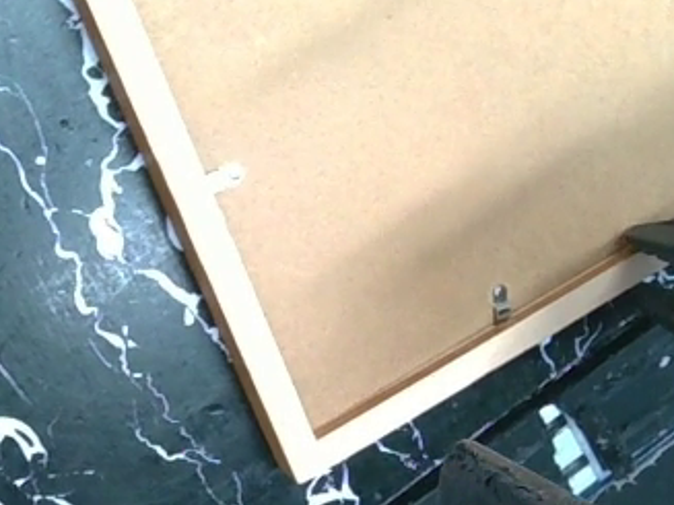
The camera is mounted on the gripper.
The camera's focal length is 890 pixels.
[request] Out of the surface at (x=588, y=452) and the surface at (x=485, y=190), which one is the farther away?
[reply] the surface at (x=588, y=452)
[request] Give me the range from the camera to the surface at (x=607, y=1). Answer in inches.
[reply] 16.7 inches
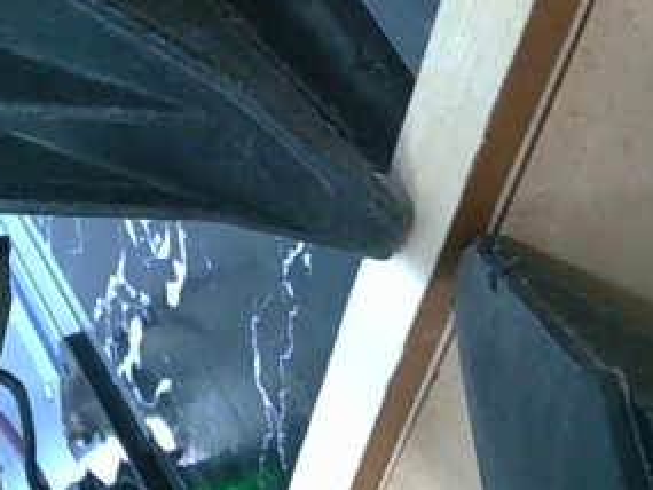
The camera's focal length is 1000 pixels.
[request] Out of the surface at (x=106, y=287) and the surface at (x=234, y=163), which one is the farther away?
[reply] the surface at (x=106, y=287)
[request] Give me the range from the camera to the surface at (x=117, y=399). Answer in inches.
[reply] 15.5 inches
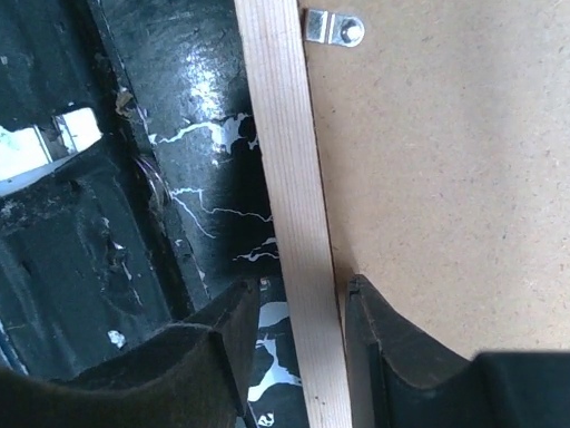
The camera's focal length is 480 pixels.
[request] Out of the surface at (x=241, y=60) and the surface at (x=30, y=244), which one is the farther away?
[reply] the surface at (x=30, y=244)
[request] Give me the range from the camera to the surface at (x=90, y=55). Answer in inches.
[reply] 5.7 inches
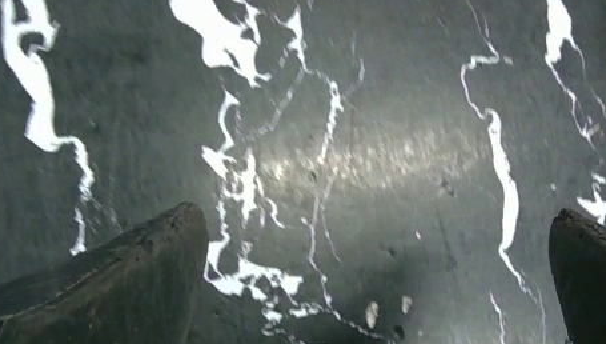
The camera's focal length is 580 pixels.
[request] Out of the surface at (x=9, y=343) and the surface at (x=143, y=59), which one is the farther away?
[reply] the surface at (x=143, y=59)
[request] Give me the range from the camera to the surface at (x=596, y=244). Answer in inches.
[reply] 4.4 inches
